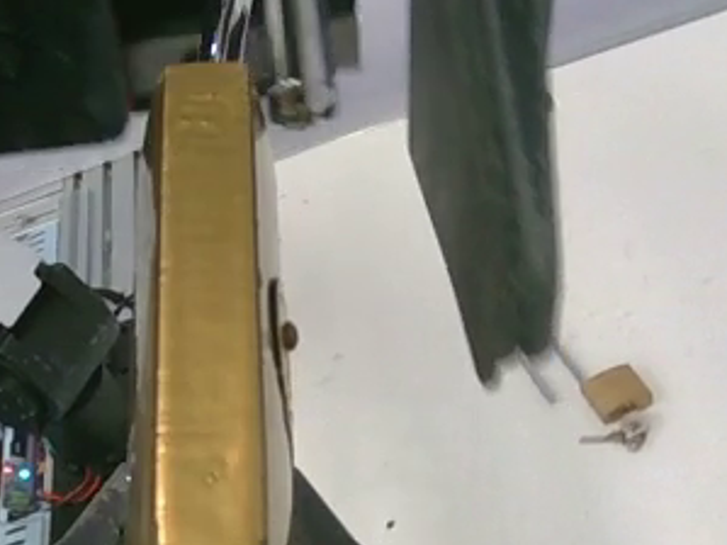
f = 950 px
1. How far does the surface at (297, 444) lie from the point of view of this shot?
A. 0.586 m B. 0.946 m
A. 0.586 m
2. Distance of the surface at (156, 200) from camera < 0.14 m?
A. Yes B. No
A. Yes
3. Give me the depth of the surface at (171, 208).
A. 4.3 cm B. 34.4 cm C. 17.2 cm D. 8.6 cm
D. 8.6 cm
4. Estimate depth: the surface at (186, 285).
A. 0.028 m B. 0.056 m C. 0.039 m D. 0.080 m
D. 0.080 m
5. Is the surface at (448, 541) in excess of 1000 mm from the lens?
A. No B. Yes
A. No
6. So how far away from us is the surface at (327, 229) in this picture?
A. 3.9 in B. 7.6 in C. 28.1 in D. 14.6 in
C. 28.1 in
